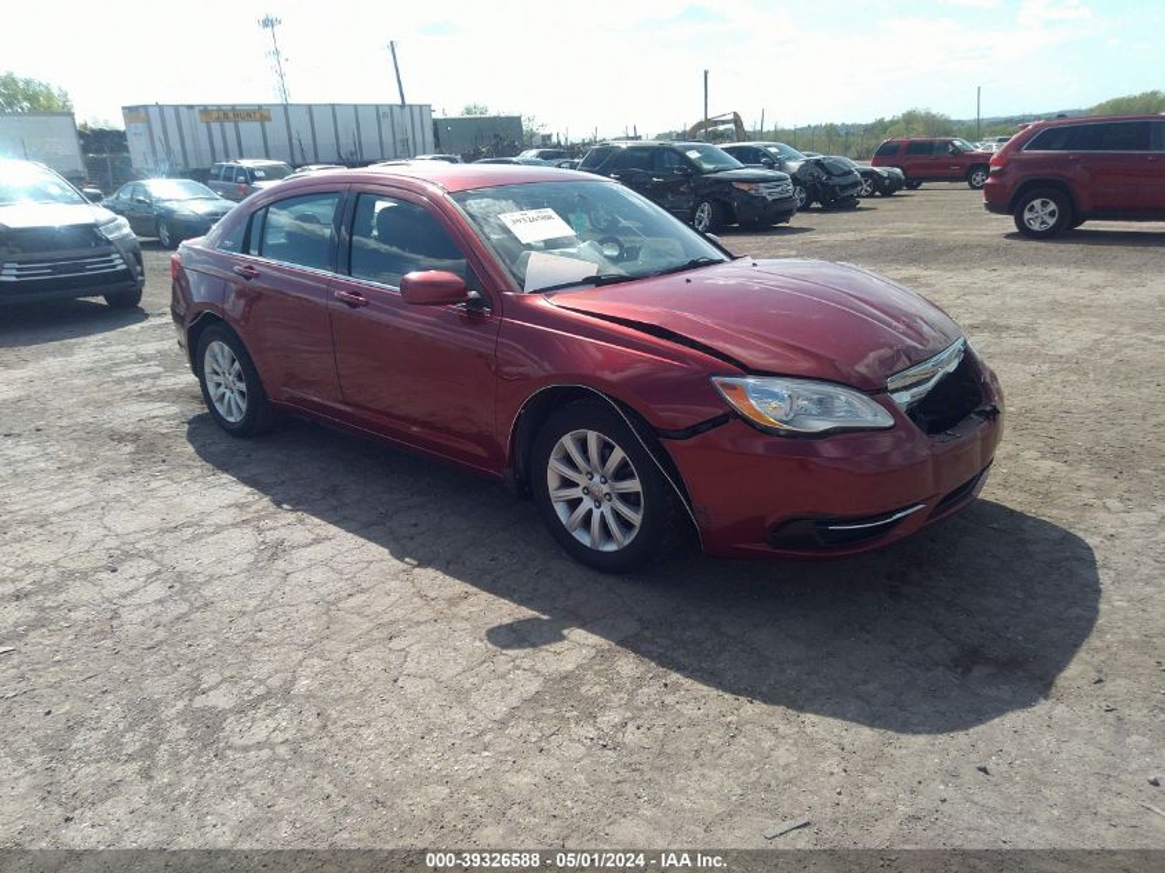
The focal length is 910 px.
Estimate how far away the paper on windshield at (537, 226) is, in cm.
441.0
